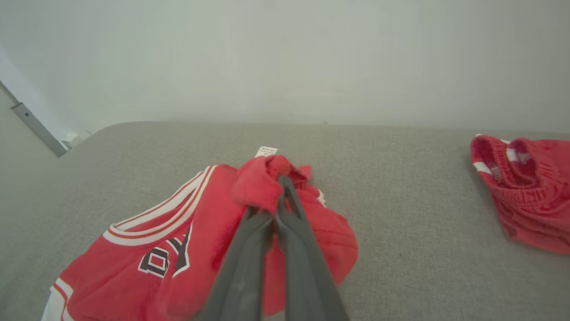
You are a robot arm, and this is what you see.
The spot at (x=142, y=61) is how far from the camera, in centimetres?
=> 59.8 centimetres
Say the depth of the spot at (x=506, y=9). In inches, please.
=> 13.3 inches
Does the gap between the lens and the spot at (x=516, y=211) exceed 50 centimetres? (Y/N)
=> N
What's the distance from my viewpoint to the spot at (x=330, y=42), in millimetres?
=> 445 millimetres
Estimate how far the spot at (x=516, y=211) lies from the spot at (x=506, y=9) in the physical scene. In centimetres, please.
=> 32.8 centimetres
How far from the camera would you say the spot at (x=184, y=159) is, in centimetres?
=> 36.2 centimetres
